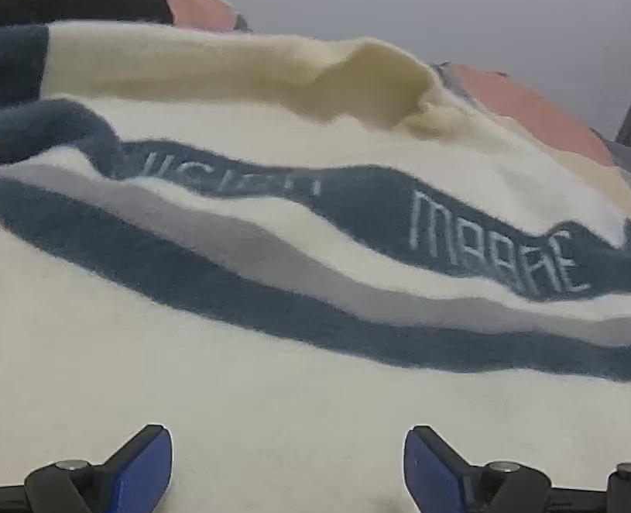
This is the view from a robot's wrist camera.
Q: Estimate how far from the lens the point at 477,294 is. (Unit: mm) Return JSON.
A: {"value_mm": 310}
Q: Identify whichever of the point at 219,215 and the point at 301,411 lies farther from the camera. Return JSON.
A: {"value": "point at 219,215"}
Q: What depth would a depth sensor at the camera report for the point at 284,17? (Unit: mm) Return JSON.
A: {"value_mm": 1679}
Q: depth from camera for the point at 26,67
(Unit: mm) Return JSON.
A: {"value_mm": 379}
